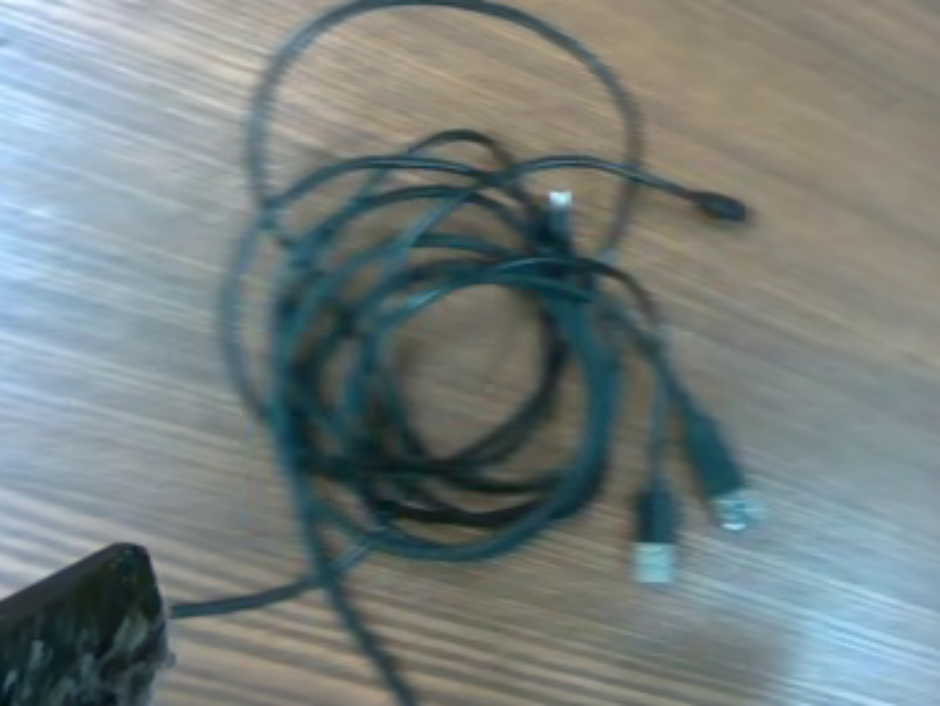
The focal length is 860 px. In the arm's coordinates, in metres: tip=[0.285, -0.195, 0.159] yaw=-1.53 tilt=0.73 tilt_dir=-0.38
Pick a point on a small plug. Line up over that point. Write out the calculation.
Small plug: pixel (656, 507)
Where the gripper would land: (376, 523)
Error right in the image ≈ 0.090 m
Error up in the image ≈ 0.004 m
Image right, in the arm's axes = (cos(yaw), sin(yaw)) = (cos(-1.53), sin(-1.53)) = (0.041, -0.999)
Image up, in the arm's axes = (-sin(yaw), cos(yaw)) = (0.999, 0.041)
Move = error right × image right + error up × image up = 0.090 × (0.041, -0.999) + 0.004 × (0.999, 0.041) = (0.008, -0.090) m
New position = tip + move = (0.285, -0.195) + (0.008, -0.090) = (0.293, -0.285) m
Distance to move = √(0.008² + (-0.090)²) = 0.090 m
Already lined up (within 0.02 m)? 0.090 ≥ 0.02, so no
